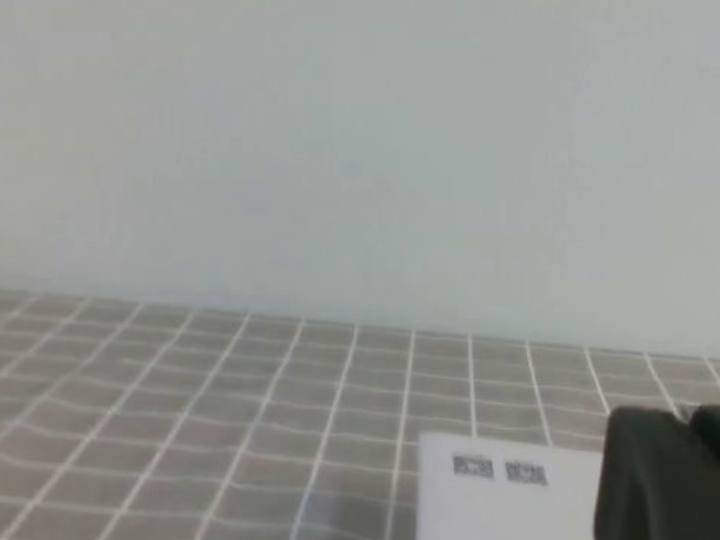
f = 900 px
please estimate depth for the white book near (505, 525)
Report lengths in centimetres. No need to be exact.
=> Roughly 40 cm.
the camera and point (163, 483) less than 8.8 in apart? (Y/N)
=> N.
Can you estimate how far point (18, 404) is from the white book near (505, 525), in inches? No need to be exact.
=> Roughly 15 in.
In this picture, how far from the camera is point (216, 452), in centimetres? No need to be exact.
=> Roughly 57 cm.
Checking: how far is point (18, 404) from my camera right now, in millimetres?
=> Roughly 627 mm.
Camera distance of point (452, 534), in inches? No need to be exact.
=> Roughly 16 in.
